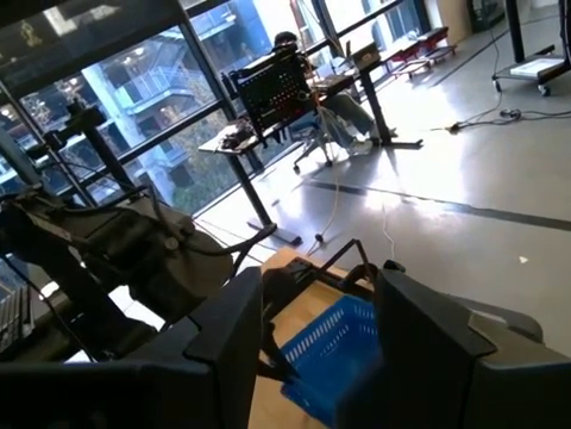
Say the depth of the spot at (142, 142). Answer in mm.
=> Around 3779mm
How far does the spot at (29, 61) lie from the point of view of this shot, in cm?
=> Around 323.2cm
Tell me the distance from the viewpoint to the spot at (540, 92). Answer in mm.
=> Around 3161mm
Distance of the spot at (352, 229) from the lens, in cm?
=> Around 260.0cm
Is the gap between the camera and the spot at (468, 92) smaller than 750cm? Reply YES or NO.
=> YES
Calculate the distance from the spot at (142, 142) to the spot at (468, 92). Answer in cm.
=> Around 324.6cm
